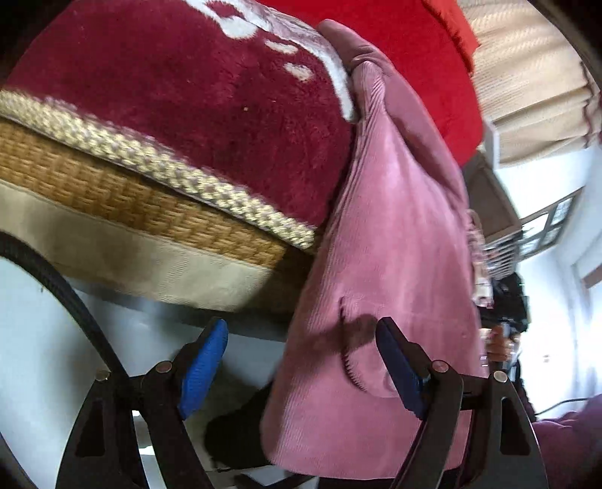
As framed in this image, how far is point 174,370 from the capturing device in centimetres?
7.0

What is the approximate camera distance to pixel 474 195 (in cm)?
100.0

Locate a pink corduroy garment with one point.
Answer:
(391, 241)

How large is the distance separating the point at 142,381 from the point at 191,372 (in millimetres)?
21

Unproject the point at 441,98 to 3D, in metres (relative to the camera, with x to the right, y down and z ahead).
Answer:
(0.458, -0.517, 0.504)

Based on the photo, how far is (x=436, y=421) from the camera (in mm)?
47

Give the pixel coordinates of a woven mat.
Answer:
(113, 188)

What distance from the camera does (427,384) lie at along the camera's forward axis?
6.6cm

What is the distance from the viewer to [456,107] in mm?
538

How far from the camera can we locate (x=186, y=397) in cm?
6.3

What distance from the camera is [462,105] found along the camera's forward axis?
539 millimetres

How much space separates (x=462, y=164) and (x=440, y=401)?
984mm

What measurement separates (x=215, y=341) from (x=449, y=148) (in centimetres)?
89.2

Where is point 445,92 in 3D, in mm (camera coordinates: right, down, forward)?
(477, -545, 493)

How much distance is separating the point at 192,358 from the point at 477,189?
1.46 meters

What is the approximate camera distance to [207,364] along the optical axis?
3.26 inches

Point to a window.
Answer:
(546, 230)
